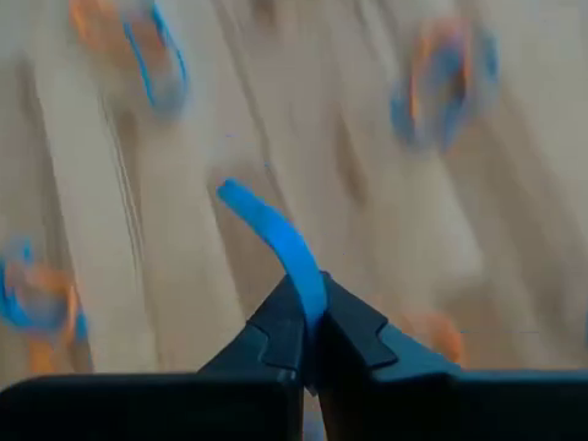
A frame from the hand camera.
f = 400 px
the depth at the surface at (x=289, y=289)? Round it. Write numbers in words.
Nine centimetres
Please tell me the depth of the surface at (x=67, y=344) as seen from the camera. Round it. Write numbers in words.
Twenty-one centimetres
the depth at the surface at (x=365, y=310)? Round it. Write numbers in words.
Eight centimetres
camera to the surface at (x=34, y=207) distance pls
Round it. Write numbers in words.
Twenty-three centimetres
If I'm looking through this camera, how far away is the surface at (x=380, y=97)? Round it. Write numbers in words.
Twenty-four centimetres
